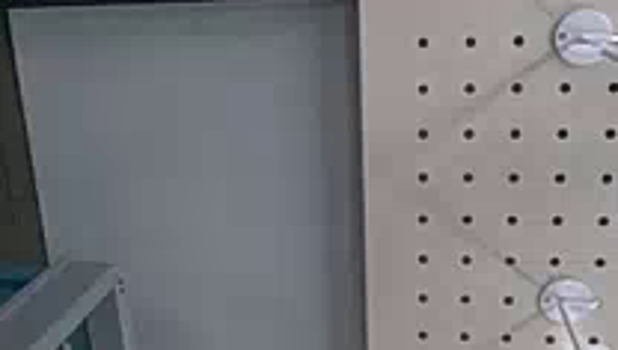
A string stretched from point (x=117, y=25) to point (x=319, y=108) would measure 155 millimetres.
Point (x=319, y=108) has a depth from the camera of 449 millimetres.
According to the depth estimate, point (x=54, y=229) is 518 millimetres from the camera.
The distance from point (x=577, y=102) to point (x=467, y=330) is 173 millimetres.
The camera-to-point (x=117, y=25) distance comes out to 458 millimetres.
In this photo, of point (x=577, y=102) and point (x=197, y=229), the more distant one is point (x=197, y=229).
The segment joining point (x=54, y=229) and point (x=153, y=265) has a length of 84 millimetres.
